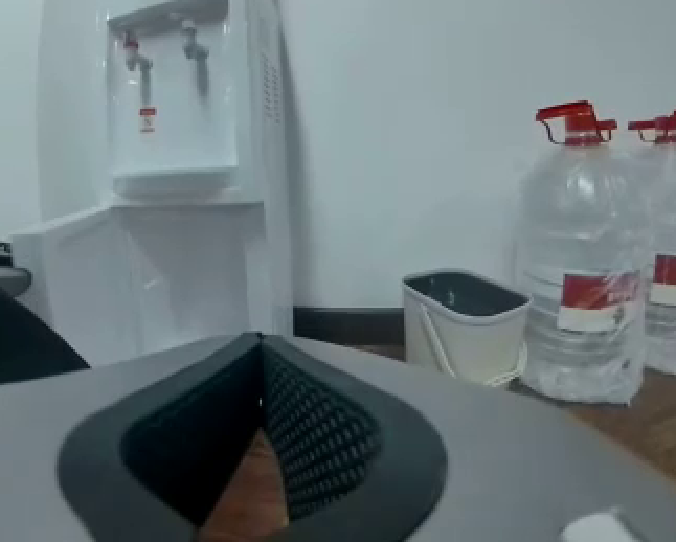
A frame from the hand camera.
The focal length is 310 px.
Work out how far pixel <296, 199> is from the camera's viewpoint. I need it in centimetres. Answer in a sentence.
It's roughly 72.8 centimetres from the lens.
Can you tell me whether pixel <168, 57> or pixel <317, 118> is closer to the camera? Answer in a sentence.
Pixel <168, 57> is closer to the camera.
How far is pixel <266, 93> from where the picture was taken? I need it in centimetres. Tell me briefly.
About 47.1 centimetres from the camera.
